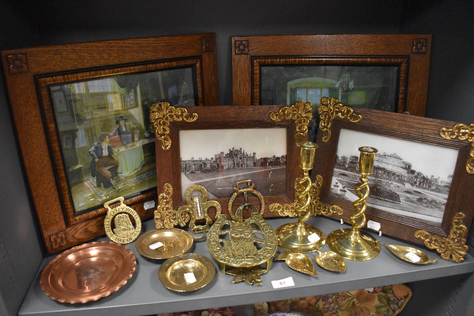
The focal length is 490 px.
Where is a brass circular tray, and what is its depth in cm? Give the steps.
Position in the image: (88, 272)
Endpoints: (41, 286), (134, 257)
Apparent size = √((134 − 41)² + (286 − 257)²) = 97 px
Actual size ≈ 16.6 cm
Distance from the camera = focal length × actual size ÷ apparent size = 490 × 16.6 ÷ 97 = 83.9 cm
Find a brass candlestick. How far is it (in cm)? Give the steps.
Position in the image: (353, 235)
Endpoints: (351, 259), (369, 147)
Apparent size = √((369 − 351)² + (259 − 147)²) = 113 px
Actual size ≈ 20.7 cm
Distance from the camera = focal length × actual size ÷ apparent size = 490 × 20.7 ÷ 113 = 89.8 cm
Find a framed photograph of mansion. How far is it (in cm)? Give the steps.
Position in the image: (226, 153)
Endpoints: (156, 144), (298, 161)
Apparent size = √((298 − 156)² + (161 − 144)²) = 143 px
Actual size ≈ 27.0 cm
Distance from the camera = focal length × actual size ÷ apparent size = 490 × 27.0 ÷ 143 = 92.5 cm
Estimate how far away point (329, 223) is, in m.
0.97
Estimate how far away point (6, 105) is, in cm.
76.9
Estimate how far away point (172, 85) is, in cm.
93.2
